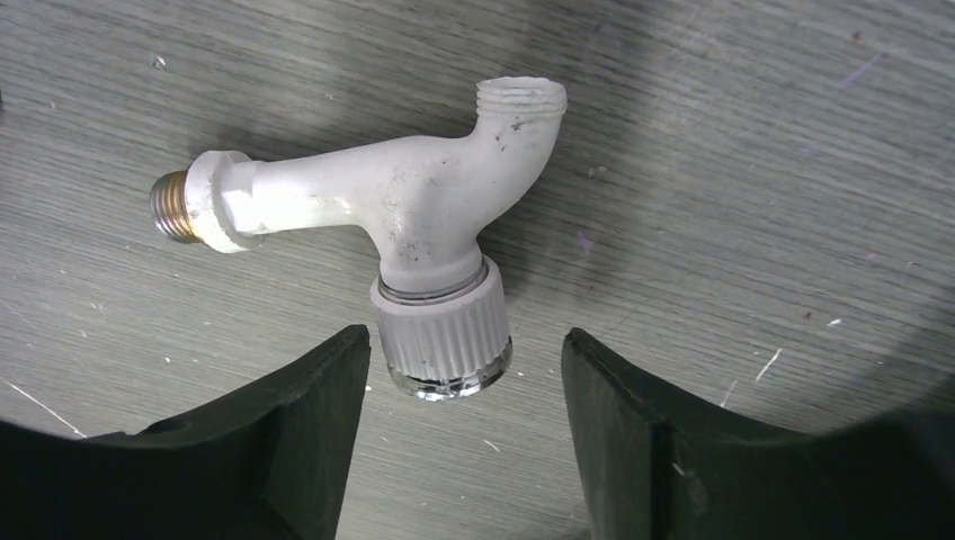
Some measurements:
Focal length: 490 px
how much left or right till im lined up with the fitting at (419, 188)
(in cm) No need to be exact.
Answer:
1 left
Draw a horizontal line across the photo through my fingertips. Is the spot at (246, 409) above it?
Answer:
No
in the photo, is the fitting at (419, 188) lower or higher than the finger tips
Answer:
Higher
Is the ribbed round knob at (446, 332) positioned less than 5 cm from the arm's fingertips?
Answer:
Yes
